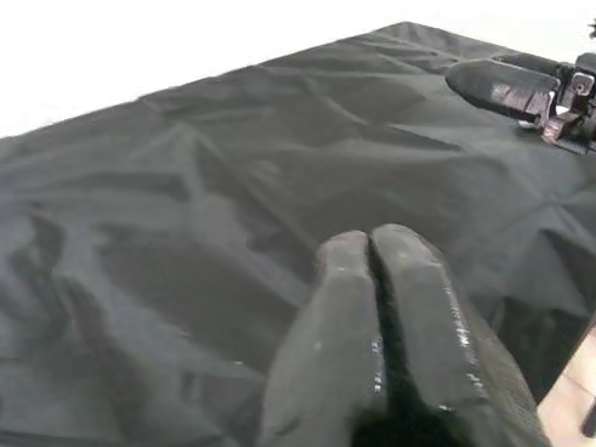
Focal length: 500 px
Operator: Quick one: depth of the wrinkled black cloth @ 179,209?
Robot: about 37 centimetres
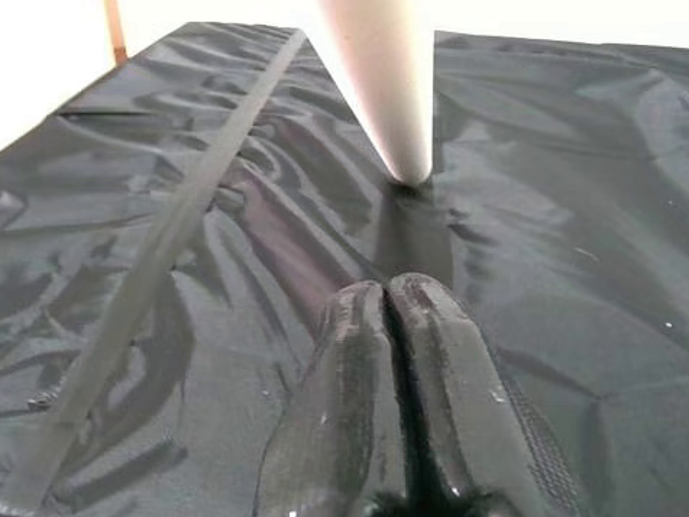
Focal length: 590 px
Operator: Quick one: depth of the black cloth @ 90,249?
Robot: about 22 centimetres
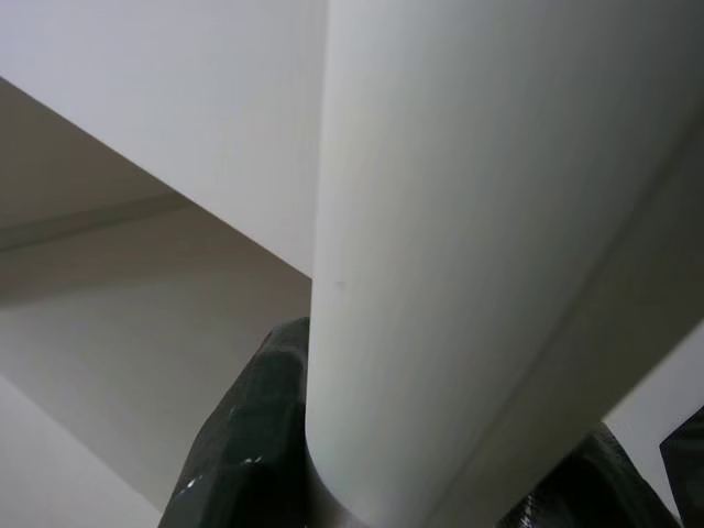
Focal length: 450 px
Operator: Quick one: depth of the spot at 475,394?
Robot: about 6 centimetres
